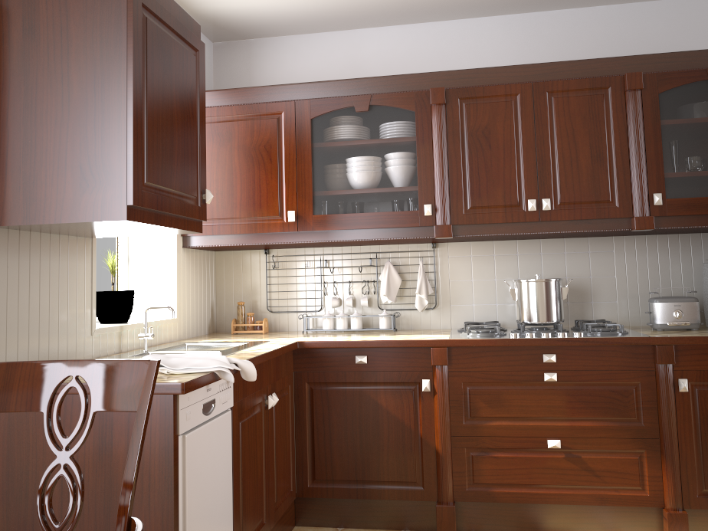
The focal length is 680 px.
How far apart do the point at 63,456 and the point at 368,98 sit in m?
2.31

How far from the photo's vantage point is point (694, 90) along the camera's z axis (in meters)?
2.91

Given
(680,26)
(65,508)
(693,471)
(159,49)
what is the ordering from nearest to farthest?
(65,508) → (159,49) → (693,471) → (680,26)

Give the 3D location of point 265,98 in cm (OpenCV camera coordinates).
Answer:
(-43, -81, 325)

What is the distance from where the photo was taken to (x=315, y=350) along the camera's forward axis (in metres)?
3.04

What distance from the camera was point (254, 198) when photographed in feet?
10.6

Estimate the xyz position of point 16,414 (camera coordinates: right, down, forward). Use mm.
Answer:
(-938, 414, 1899)

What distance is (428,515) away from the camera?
2968 mm

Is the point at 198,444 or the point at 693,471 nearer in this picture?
the point at 198,444

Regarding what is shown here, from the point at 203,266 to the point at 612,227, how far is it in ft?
6.61

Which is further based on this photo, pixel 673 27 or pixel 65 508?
pixel 673 27

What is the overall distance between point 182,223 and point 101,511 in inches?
35.4

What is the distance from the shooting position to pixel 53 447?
1.20 metres

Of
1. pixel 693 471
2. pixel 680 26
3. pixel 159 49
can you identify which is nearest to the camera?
pixel 159 49

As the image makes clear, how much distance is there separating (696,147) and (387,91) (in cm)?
137

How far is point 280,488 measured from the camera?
2803 millimetres

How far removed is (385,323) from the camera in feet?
11.3

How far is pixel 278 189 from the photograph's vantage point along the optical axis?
3210 mm

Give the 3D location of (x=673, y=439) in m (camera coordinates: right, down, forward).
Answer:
(1.27, 0.69, 2.77)

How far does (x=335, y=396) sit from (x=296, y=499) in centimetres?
49

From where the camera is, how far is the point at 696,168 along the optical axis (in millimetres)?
2904

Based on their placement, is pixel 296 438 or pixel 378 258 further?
pixel 378 258

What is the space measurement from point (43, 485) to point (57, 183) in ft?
3.29
